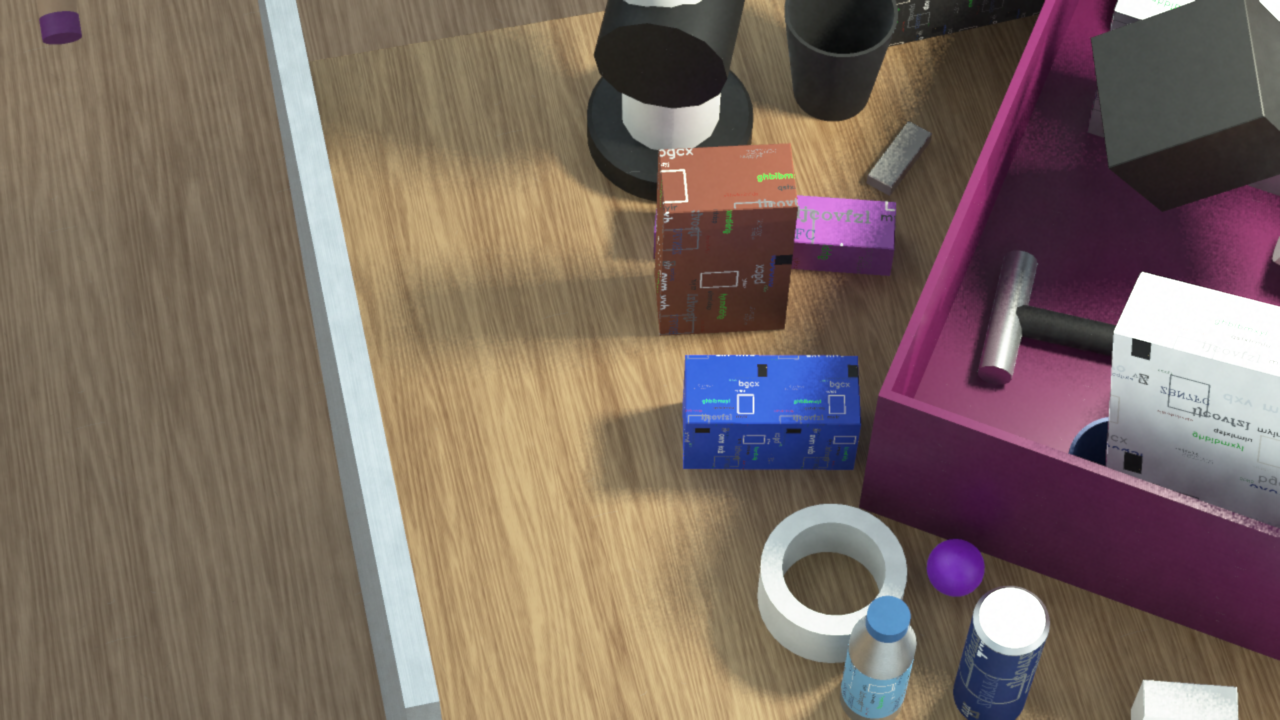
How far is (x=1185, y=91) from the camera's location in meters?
1.986

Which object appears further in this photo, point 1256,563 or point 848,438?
point 848,438

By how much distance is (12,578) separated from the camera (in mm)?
2915

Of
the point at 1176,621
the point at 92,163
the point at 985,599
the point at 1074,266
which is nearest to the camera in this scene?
the point at 985,599

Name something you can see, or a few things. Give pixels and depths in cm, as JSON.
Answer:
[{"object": "box", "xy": [770, 412], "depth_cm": 203.6}, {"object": "can", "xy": [1001, 654], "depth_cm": 187.5}]

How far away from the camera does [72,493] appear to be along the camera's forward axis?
2.968 meters

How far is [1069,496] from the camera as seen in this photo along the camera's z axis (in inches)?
76.44

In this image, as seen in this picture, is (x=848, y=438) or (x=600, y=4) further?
(x=600, y=4)

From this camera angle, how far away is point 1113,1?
2.327 m

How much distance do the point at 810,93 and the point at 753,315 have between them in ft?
0.698

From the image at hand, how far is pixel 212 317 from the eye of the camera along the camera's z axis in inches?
121.47

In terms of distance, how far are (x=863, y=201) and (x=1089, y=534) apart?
13.91 inches

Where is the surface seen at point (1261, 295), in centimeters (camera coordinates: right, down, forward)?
(49.5, -5.1, 217.6)

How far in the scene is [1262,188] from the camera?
2.226 meters

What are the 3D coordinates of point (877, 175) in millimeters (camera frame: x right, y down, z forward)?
(193, -150, 2218)

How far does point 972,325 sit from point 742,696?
36.9 centimetres

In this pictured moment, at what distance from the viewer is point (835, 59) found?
2.168 m

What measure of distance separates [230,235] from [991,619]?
1.484 meters
